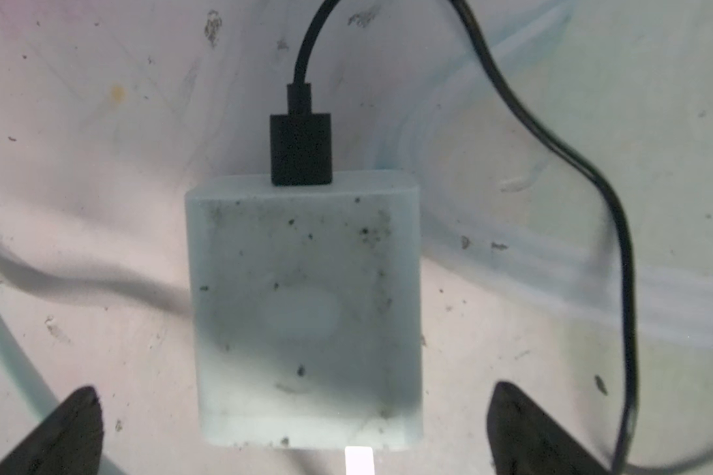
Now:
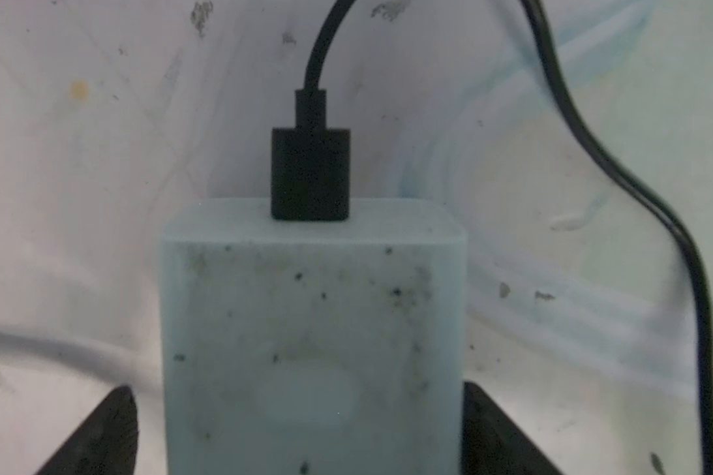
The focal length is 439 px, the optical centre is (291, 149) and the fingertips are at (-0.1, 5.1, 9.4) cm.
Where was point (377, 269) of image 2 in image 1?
[349, 214]
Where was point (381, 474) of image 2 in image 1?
[359, 373]
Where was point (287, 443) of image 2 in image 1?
[286, 351]
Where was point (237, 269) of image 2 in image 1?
[245, 219]
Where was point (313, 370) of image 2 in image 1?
[304, 294]
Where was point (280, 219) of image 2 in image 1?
[278, 184]
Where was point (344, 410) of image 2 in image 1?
[329, 324]
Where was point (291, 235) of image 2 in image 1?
[285, 192]
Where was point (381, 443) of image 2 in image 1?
[359, 349]
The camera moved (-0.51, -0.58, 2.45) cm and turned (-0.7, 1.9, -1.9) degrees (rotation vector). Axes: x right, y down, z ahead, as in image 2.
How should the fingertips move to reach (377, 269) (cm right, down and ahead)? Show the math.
In image 1: (349, 214)
Lens distortion: small
Without the rotation = (349, 214) rotated by (0.7, -1.9, 1.9) degrees = (332, 210)
Disparity in y = 210 - 269 = -59 px
Pixels from centre = 210 - 149 = 61 px
Depth = (focal length · move down - pixels from centre · move ahead) / disparity = (439 · (-0.58) - 61 · 2.45) / (-59) = (-254.62 - 149.45) / (-59) = -404.07 / (-59) = 6.8 cm
Right of the camera ≈ 1.3 cm
Down from the camera ≈ 1.7 cm
Offset = (right, down, depth) - fingertips = (1.3, 1.7, 6.8) - (-0.1, 5.1, 9.4) = (1.4, -3.4, -2.6) cm
If I closed now, would that point be between the fingertips? no
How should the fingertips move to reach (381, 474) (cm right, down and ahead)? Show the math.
In image 1: (359, 373)
Lens distortion: small
Without the rotation = (359, 373) rotated by (0.7, -1.9, 1.9) degrees = (337, 367)
Disparity in y = 367 - 474 = -107 px
Pixels from centre = 367 - 149 = 218 px
Depth = (focal length · move down - pixels from centre · move ahead) / disparity = (439 · (-0.58) - 218 · 2.45) / (-107) = (-254.62 - 534.1) / (-107) = -788.72 / (-107) = 7.4 cm
Right of the camera ≈ 1.5 cm
Down from the camera ≈ 5.1 cm
Offset = (right, down, depth) - fingertips = (1.5, 5.1, 7.4) - (-0.1, 5.1, 9.4) = (1.6, 0.0, -2.0) cm
If I closed now, would that point be between the fingertips? yes
